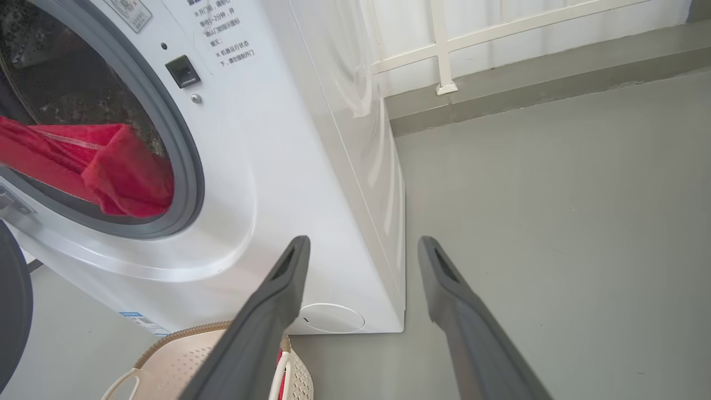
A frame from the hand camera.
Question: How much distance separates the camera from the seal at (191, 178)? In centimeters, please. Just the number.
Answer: 31.4

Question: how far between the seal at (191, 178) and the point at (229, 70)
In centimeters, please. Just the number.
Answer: 15.3

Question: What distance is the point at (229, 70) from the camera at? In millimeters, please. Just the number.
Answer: 212

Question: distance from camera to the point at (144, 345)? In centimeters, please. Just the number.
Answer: 69.9

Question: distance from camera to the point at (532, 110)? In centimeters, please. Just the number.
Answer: 92.3

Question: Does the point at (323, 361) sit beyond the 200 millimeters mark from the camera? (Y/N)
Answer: Y.

